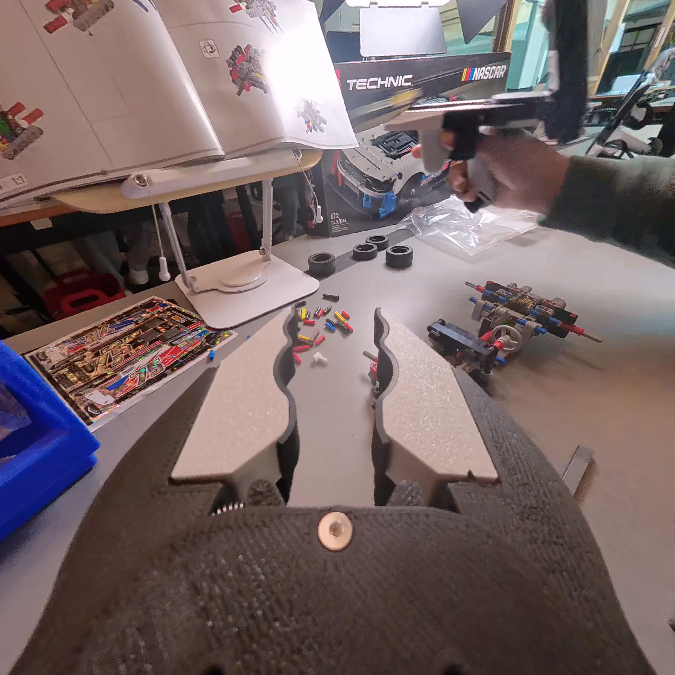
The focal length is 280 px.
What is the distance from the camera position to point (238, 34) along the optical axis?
1.032 feet

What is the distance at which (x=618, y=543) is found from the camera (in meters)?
0.157

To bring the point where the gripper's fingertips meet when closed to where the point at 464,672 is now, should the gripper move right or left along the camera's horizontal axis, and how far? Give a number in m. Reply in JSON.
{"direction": "right", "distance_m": 0.016}

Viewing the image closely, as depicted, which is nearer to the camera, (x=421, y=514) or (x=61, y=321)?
(x=421, y=514)

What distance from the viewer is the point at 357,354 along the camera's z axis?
0.300 meters

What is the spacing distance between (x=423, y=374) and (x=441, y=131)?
0.330m

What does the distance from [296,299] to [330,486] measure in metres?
0.259

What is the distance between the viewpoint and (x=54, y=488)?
0.193 meters

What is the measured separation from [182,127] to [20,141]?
0.124 metres

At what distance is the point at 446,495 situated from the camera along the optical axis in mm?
62

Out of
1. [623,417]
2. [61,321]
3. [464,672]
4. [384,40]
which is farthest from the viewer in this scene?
[384,40]

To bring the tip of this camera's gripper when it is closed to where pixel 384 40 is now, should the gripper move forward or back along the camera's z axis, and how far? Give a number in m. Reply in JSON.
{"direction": "forward", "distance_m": 0.358}

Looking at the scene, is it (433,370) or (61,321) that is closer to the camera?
(433,370)

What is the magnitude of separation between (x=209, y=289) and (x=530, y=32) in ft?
20.821

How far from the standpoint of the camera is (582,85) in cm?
26.1

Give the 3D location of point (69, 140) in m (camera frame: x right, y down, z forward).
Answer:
(-0.227, -0.167, 0.240)

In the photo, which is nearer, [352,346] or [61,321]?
[352,346]

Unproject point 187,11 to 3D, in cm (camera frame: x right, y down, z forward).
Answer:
(-15.3, -33.3, 28.9)

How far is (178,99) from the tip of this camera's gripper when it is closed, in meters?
0.291

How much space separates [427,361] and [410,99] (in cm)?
59.4

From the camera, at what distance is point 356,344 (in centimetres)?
31.2

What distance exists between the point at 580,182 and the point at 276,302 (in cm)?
36.1

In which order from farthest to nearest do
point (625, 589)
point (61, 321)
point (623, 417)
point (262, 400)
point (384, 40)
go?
1. point (384, 40)
2. point (61, 321)
3. point (623, 417)
4. point (625, 589)
5. point (262, 400)

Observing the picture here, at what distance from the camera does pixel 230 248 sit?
75.80 inches

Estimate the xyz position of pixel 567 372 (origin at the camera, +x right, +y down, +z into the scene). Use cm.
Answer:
(20.8, 3.1, 25.7)

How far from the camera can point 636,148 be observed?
60.3cm

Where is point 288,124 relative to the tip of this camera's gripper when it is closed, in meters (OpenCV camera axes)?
(-0.061, -0.248, 0.197)
